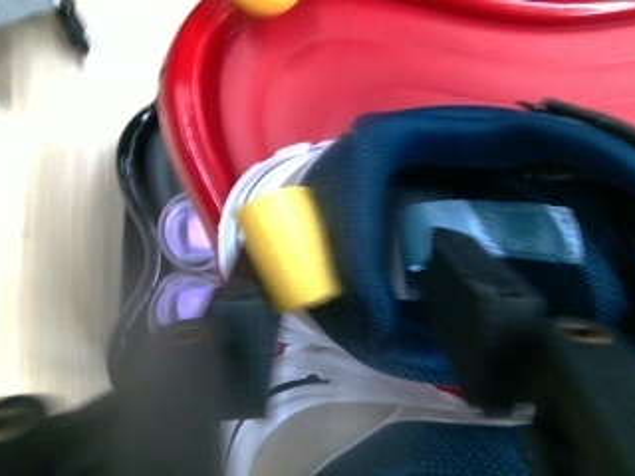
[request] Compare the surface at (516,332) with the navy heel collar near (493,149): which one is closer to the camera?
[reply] The surface at (516,332).
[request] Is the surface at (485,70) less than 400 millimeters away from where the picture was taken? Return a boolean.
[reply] True
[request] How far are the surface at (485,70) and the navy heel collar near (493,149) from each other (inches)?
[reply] Roughly 3.1 inches.
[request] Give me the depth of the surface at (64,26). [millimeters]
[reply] Roughly 403 millimeters.
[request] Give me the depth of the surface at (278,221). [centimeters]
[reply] Roughly 9.6 centimeters.
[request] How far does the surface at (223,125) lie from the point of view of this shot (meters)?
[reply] Roughly 0.182 meters.
